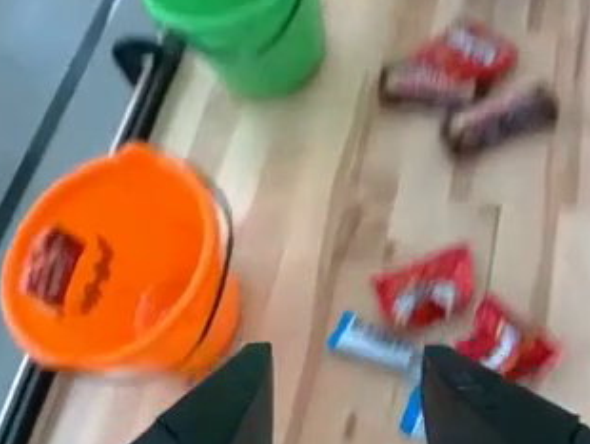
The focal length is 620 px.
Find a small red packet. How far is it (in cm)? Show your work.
Location: (509, 343)
Endpoints: (474, 323), (546, 365)
Apparent size = sqrt((546 - 474)^2 + (365 - 323)^2) = 83 px
Real size: about 5.7 cm
Depth = focal length * real size / apparent size = 620 * 5.7 / 83 = 42.6 cm
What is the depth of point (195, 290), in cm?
39.3
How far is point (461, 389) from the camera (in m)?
0.087
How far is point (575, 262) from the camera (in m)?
0.467
